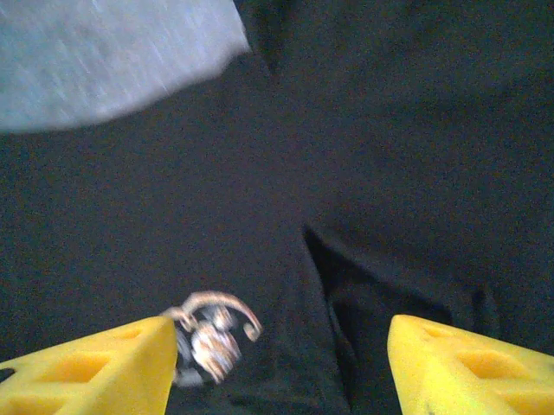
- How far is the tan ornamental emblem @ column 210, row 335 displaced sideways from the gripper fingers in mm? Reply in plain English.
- From here, 45 millimeters left.
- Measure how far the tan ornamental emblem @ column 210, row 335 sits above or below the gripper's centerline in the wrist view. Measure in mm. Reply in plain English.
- A correction of 97 millimeters down.
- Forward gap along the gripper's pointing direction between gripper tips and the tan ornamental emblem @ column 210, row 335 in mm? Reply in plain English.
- I'd say 89 millimeters.
